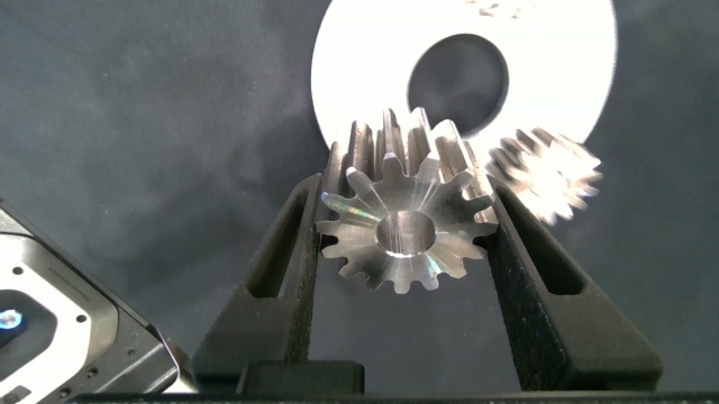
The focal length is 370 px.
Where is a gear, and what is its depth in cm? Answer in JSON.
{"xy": [416, 214], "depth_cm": 10.4}
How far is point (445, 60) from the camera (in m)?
0.169
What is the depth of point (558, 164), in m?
0.177
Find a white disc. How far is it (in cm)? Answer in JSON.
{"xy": [553, 38], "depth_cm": 16.4}
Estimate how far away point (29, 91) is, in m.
0.178
